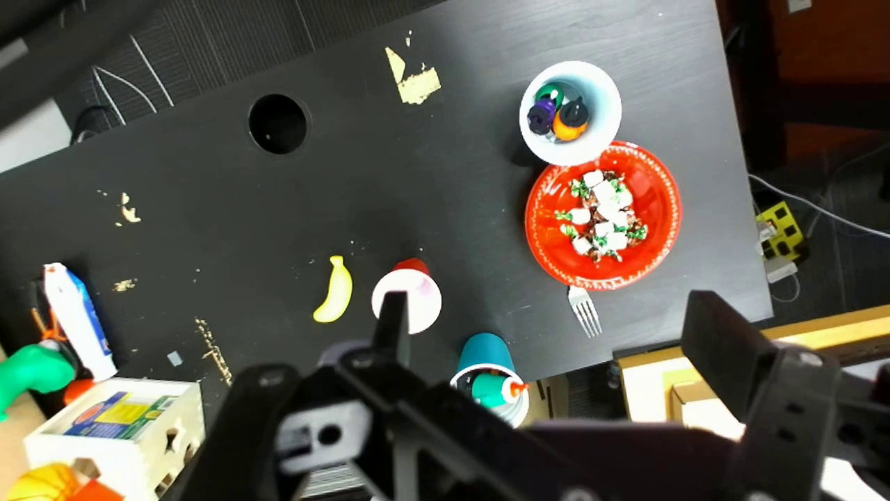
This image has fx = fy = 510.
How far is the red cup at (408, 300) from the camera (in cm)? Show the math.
True size ≈ 8.4 cm
Edge pixels: (387, 274), (430, 326)
Size in the image = sqrt((430 - 387)^2 + (326 - 274)^2) = 67 px
Distance from the camera = focal length * true size / size in the image = 510 * 8.4 / 67 = 63.9 cm
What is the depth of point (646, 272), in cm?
61.5
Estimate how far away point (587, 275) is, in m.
0.623
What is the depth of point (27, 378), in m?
0.668
